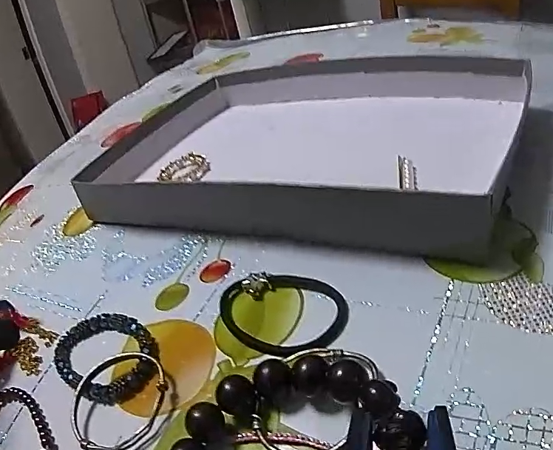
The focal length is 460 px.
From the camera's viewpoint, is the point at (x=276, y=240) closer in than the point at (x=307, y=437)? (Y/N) N
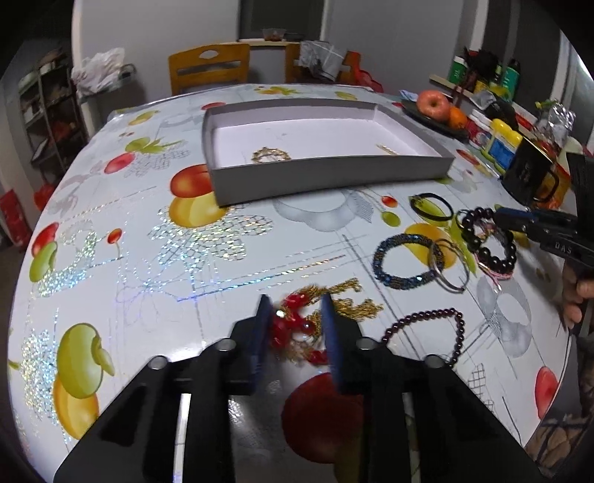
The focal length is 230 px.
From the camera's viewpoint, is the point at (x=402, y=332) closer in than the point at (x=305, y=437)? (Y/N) N
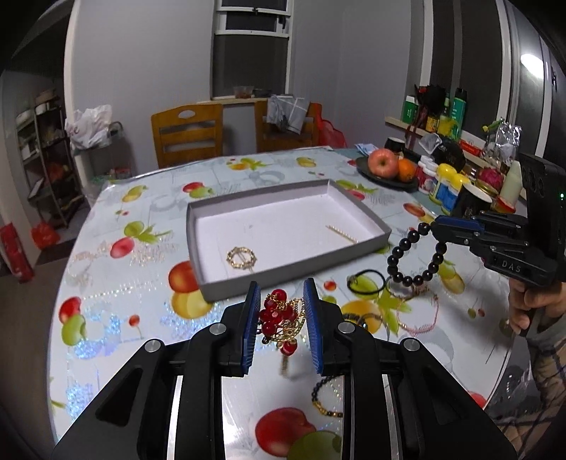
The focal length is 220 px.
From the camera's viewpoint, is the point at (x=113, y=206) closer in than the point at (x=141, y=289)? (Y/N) N
